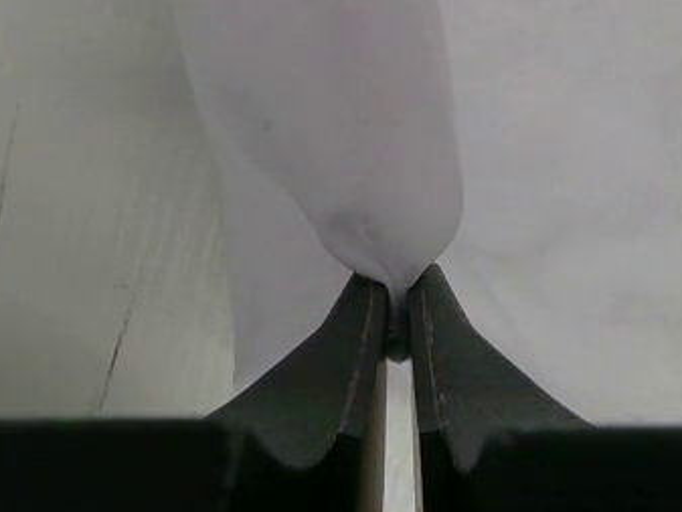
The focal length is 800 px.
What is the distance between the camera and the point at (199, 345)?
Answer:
Roughly 24.3 cm from the viewpoint.
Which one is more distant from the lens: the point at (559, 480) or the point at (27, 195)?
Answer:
The point at (27, 195), it's more distant.
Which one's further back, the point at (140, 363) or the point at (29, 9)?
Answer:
The point at (140, 363), by depth.
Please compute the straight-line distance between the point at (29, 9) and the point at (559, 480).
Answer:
Roughly 21.1 cm in a straight line.
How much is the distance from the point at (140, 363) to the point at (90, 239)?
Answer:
Around 4.1 cm.
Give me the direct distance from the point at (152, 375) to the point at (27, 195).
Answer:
They're about 6.4 cm apart.
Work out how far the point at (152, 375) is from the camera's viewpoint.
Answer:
I'd estimate 24.7 cm.
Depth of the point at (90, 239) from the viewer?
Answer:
Estimated at 23.1 cm.
